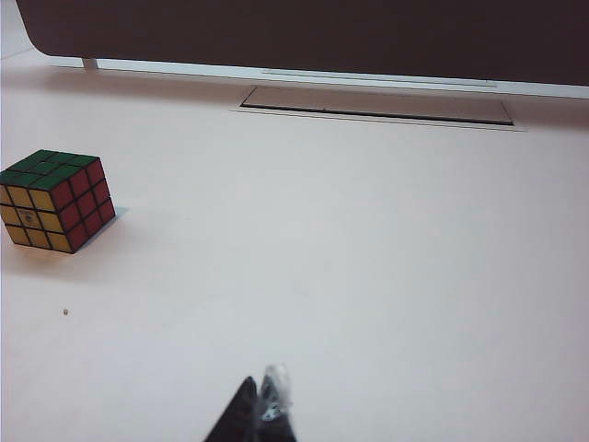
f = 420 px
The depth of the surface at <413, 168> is 45.4cm.
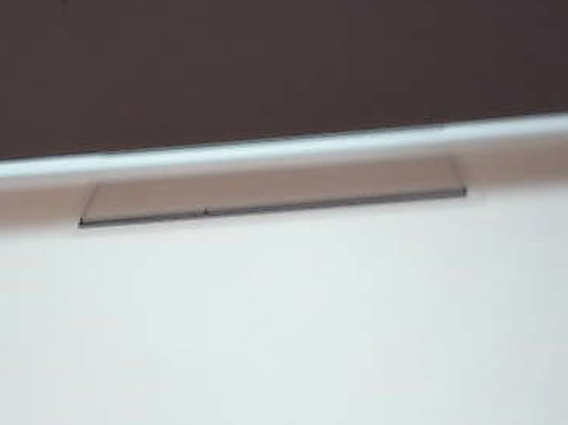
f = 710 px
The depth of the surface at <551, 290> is 52.9cm.
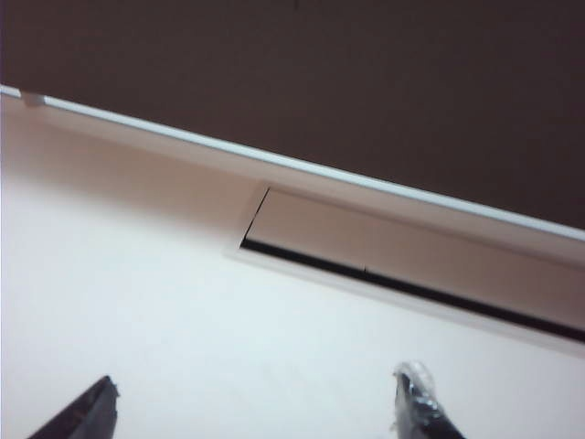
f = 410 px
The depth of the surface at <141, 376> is 29.9cm.
